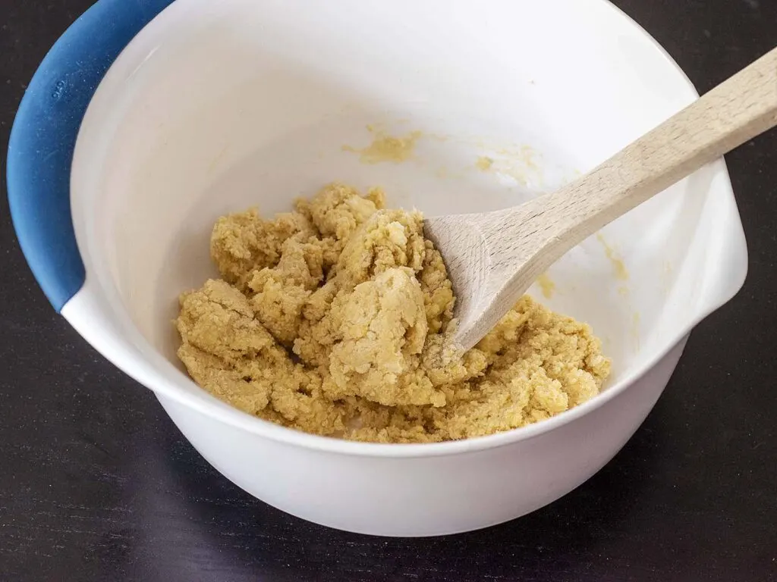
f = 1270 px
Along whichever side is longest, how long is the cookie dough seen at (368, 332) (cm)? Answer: 15.5
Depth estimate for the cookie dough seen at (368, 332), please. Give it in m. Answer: 0.446
